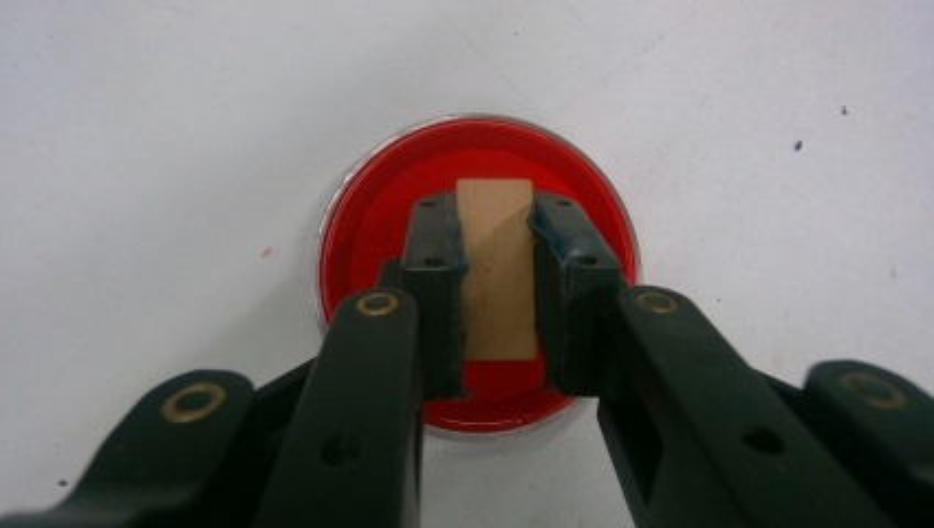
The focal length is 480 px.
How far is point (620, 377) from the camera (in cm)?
8.0
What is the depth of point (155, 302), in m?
0.13
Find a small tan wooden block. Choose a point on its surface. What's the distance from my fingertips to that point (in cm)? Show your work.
Where the fingertips would meet: at (488, 243), depth ≈ 10.8 cm
Small tan wooden block: at (494, 201), depth ≈ 10.4 cm
Forward = object depth − fingertip depth = 10.4 − 10.8 = -0.4 cm
Right of the fingertips ≈ 0.1 cm
Down from the fingertips ≈ -0.9 cm
Distance = √(forward² + right² + down²) = √((-0.4)² + 0.1² + (-0.9)²) = 1.0 cm
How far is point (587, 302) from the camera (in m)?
0.08
